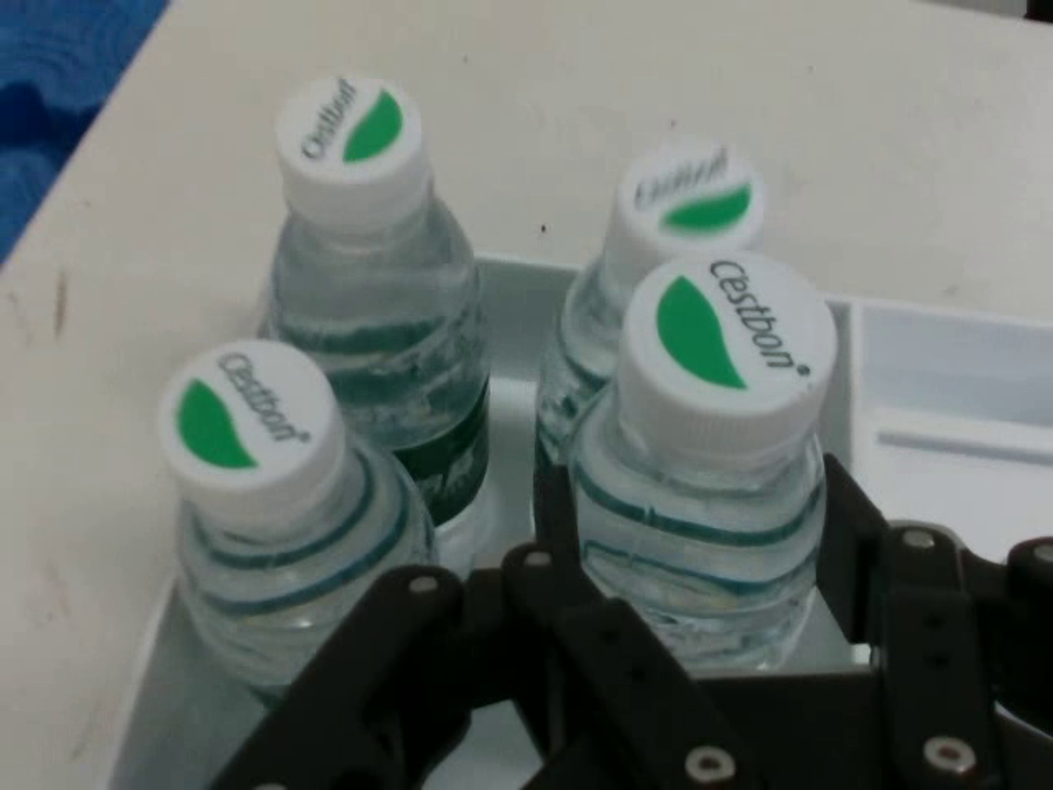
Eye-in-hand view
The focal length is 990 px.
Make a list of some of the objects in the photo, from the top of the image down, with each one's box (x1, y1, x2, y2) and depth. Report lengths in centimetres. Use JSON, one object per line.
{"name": "blue fabric", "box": [0, 0, 166, 263], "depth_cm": 52.7}
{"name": "white plastic tray", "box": [105, 260, 1053, 790], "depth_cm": 30.3}

